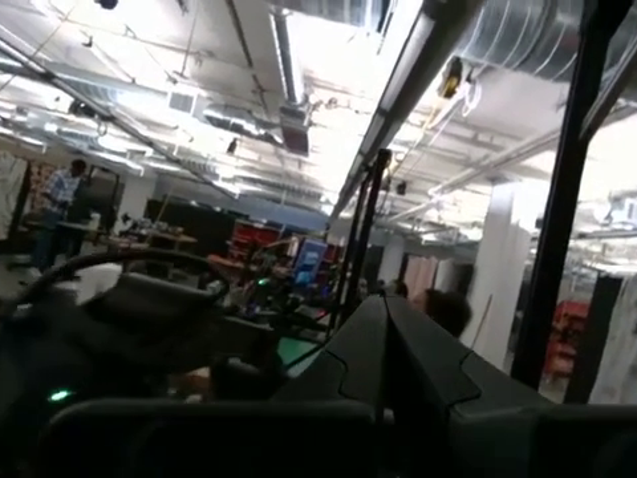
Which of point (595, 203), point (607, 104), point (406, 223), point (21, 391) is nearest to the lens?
point (21, 391)

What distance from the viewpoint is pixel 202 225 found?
5612 millimetres

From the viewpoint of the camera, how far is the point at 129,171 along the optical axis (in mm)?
5763

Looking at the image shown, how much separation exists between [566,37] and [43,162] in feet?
19.453

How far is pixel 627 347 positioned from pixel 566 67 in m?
2.083

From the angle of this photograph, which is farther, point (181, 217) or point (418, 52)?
point (181, 217)

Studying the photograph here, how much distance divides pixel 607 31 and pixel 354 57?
3014 millimetres

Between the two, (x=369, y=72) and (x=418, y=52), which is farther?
(x=369, y=72)

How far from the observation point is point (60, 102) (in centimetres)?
549.4

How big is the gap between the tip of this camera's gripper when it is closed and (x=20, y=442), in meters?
0.185

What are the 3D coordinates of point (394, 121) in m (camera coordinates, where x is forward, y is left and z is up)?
(2.712, -0.487, 0.746)

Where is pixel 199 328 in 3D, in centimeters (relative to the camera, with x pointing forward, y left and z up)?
(29.6, 8.0, -6.1)

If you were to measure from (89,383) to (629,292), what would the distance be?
12.555ft

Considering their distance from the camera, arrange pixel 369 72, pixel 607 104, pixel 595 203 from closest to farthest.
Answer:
pixel 607 104, pixel 369 72, pixel 595 203

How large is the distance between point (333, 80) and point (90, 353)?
3.999m

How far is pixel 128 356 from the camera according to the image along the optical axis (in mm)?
256

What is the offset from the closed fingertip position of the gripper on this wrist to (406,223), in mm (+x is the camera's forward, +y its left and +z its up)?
(5413, -1131, 217)

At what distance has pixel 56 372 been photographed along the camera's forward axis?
0.216 metres

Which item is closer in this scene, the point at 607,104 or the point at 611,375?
the point at 607,104

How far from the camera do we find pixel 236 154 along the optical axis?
5.624m

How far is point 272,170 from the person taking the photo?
5.576m

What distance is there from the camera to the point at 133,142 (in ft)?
18.646

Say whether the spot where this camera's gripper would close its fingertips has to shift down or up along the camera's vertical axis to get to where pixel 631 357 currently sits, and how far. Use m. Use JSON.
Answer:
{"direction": "down", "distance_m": 0.829}

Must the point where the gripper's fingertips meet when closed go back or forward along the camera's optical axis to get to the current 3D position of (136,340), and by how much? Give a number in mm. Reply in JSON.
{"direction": "forward", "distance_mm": 159}

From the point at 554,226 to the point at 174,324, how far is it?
1.903ft

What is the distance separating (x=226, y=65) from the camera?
14.482 ft

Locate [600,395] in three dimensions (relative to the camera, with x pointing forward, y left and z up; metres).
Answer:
(3.072, -2.134, -1.182)
